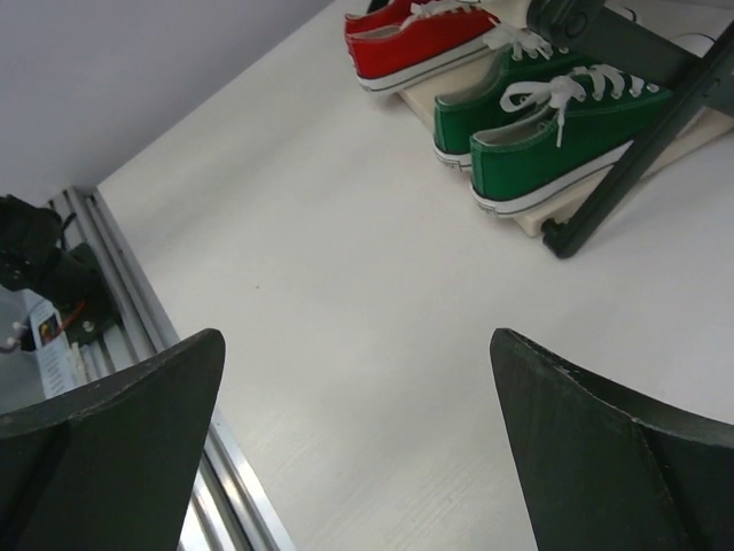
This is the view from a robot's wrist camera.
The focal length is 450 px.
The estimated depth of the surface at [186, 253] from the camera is 59.2 cm.
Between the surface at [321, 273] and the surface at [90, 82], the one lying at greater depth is the surface at [90, 82].
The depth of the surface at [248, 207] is 59.9 cm.
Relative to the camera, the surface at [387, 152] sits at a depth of 56.3 cm.
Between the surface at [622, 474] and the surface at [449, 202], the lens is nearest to the surface at [622, 474].
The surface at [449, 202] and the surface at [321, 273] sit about 15.7 cm from each other.
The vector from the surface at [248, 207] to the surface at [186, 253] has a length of 10.1 cm.
